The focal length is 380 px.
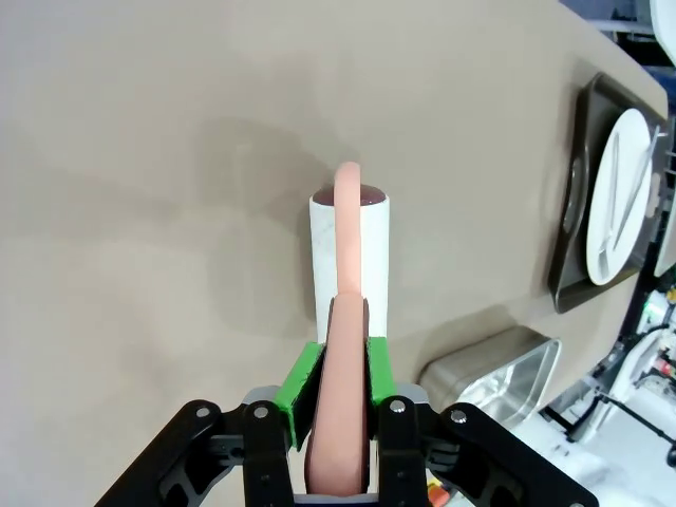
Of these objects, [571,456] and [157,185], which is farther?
[571,456]

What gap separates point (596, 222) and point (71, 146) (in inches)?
20.41

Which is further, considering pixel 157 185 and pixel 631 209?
pixel 631 209

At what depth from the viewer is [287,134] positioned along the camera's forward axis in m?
0.21

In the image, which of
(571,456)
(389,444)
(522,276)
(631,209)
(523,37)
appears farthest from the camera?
(571,456)

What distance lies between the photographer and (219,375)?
24.3 centimetres

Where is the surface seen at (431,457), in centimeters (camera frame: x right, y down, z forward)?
(3.0, 6.2, 10.7)

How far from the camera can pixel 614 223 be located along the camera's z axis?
453 millimetres

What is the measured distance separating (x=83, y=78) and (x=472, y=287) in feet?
1.12

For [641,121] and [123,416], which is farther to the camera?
[641,121]

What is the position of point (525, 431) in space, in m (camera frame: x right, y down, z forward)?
(0.434, 0.397, 0.749)

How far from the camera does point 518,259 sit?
367mm

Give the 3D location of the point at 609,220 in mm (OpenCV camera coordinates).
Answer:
(378, -54, 436)

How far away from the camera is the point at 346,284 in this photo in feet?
0.60

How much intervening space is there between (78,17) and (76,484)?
314 mm

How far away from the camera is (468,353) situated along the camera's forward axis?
0.35 m

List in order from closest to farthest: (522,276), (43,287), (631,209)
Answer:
1. (43,287)
2. (522,276)
3. (631,209)

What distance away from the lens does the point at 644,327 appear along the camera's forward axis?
53.59 inches

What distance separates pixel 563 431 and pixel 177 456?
92.8 cm

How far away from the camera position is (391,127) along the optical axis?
0.797 feet

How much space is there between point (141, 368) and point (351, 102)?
21.2cm

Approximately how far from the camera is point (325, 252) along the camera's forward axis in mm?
209

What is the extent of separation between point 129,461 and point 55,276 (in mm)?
152
